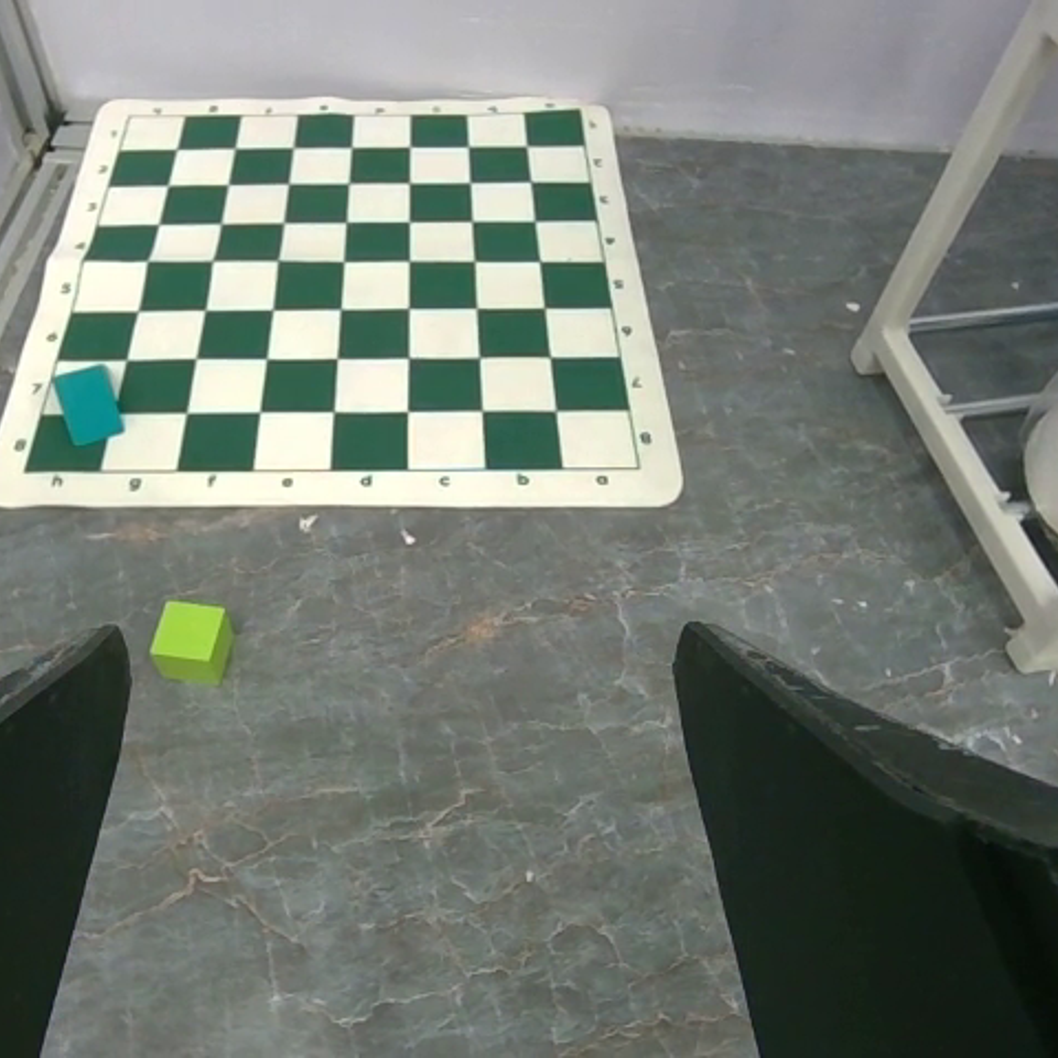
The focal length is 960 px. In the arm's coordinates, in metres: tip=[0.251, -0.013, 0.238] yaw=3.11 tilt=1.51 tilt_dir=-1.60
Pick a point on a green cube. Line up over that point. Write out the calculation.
Green cube: pixel (190, 640)
Spot straight below the gripper: (417, 967)
Gap right in the image ≈ -0.090 m
Gap up in the image ≈ 0.117 m
Image right, in the arm's axes = (cos(yaw), sin(yaw)) = (cos(3.11), sin(3.11)) = (-1.000, 0.032)
Image up, in the arm's axes = (-sin(yaw), cos(yaw)) = (-0.032, -1.000)
Move = gap right × image right + gap up × image up = -0.090 × (-1.000, 0.032) + 0.117 × (-0.032, -1.000) = (0.086, -0.120) m
Target = tip + move = (0.251, -0.013) + (0.086, -0.120) = (0.337, -0.133) m
Length of the move = √(0.086² + (-0.120)²) = 0.148 m
Already lined up (within 0.02 m)? 0.148 ≥ 0.02, so no
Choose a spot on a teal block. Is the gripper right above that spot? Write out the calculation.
Teal block: pixel (89, 404)
Spot straight below the gripper: (417, 967)
Gap right in the image ≈ -0.157 m
Gap up in the image ≈ 0.249 m
Image right, in the arm's axes = (cos(yaw), sin(yaw)) = (cos(3.11), sin(3.11)) = (-1.000, 0.032)
Image up, in the arm's axes = (-sin(yaw), cos(yaw)) = (-0.032, -1.000)
Move = gap right × image right + gap up × image up = -0.157 × (-1.000, 0.032) + 0.249 × (-0.032, -1.000) = (0.149, -0.254) m
Target = tip + move = (0.251, -0.013) + (0.149, -0.254) = (0.400, -0.267) m
Length of the move = √(0.149² + (-0.254)²) = 0.294 m
Lined up (within 0.02 m)? 0.294 ≥ 0.02, so no
